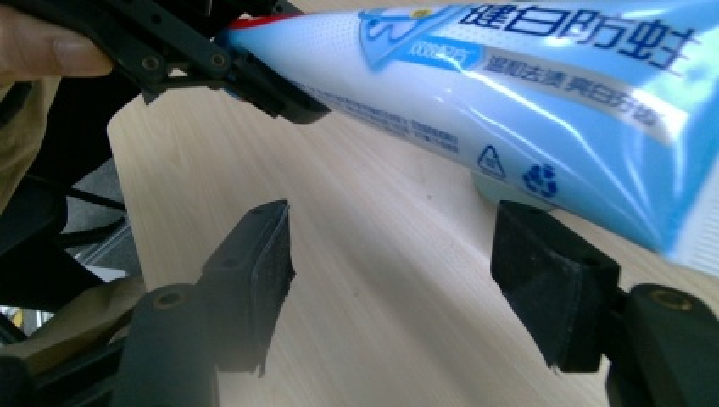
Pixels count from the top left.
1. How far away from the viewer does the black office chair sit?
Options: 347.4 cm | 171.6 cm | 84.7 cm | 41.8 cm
41.8 cm
